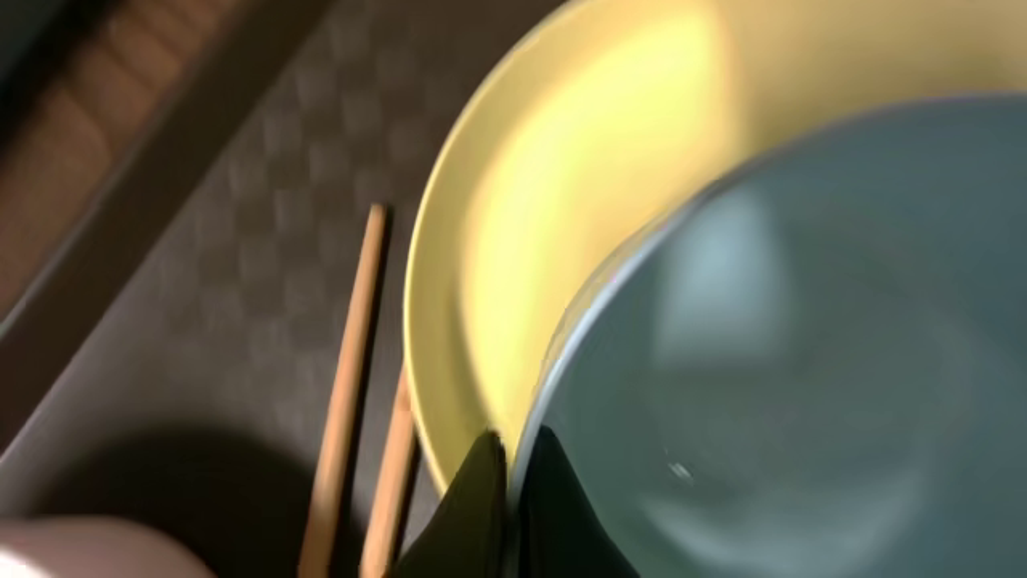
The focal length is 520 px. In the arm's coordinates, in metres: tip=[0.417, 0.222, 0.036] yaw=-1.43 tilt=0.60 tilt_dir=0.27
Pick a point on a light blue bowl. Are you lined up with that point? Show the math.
Light blue bowl: pixel (803, 370)
Spot straight below the gripper: (523, 446)
Gap right in the image ≈ 0.069 m
Gap up in the image ≈ 0.021 m
Image right, in the arm's axes = (cos(yaw), sin(yaw)) = (cos(-1.43), sin(-1.43)) = (0.140, -0.990)
Image up, in the arm's axes = (-sin(yaw), cos(yaw)) = (0.990, 0.140)
Move = gap right × image right + gap up × image up = 0.069 × (0.140, -0.990) + 0.021 × (0.990, 0.140) = (0.030, -0.065) m
Goal = tip + move = (0.417, 0.222) + (0.030, -0.065) = (0.447, 0.157) m
Distance to move = √(0.030² + (-0.065)²) = 0.072 m
Lined up (within 0.02 m)? 0.072 ≥ 0.02, so no
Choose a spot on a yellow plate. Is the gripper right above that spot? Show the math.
Yellow plate: pixel (560, 209)
Spot straight below the gripper: (523, 446)
Gap right in the image ≈ 0.010 m
Gap up in the image ≈ 0.063 m
Image right, in the arm's axes = (cos(yaw), sin(yaw)) = (cos(-1.43), sin(-1.43)) = (0.140, -0.990)
Image up, in the arm's axes = (-sin(yaw), cos(yaw)) = (0.990, 0.140)
Move = gap right × image right + gap up × image up = 0.010 × (0.140, -0.990) + 0.063 × (0.990, 0.140) = (0.064, -0.001) m
Goal = tip + move = (0.417, 0.222) + (0.064, -0.001) = (0.481, 0.221) m
Distance to move = √(0.064² + (-0.001)²) = 0.064 m
Lined up (within 0.02 m)? 0.064 ≥ 0.02, so no
